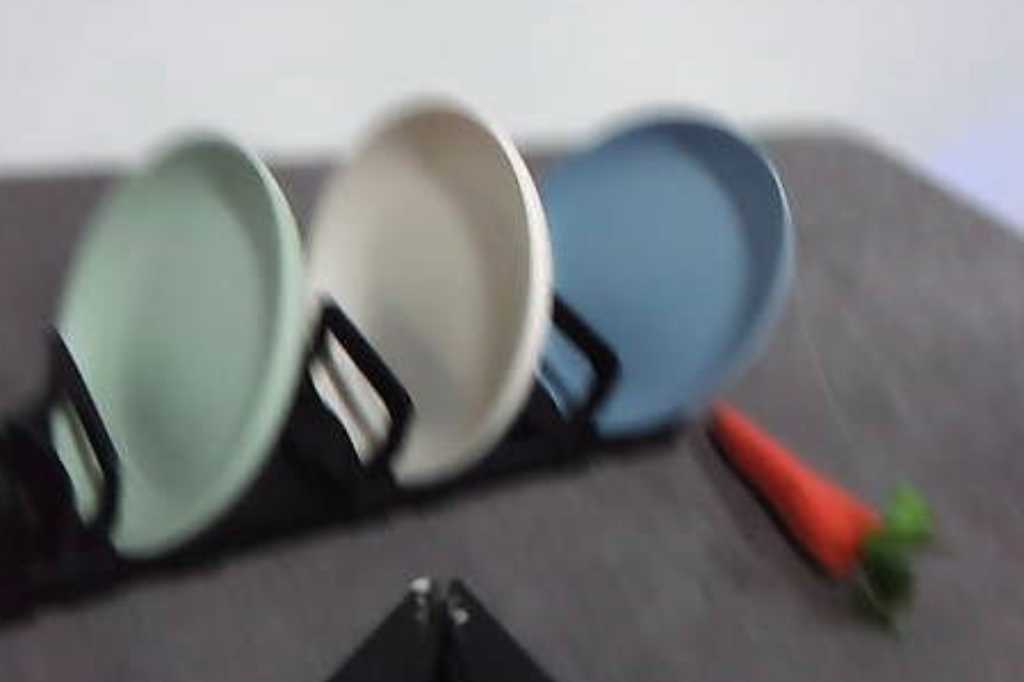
<question>Can I get the width of the blue plate?</question>
<answer>5.4 inches</answer>
